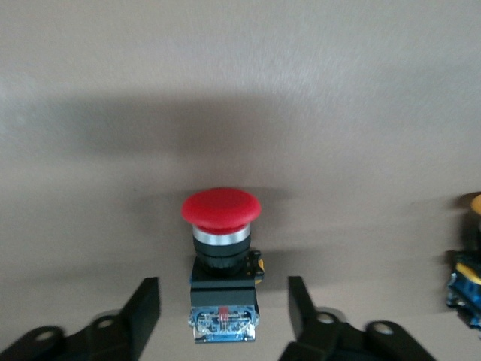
Operator: vertical gripper-frame offset to the red-capped button located at (222,260)? In mm, please. Roughly is fine.
Robot: 26 up
Operator: What's the range from the camera to the red-capped button located at (222,260)? In mm, please. Roughly is fine. Number only.
Robot: 137
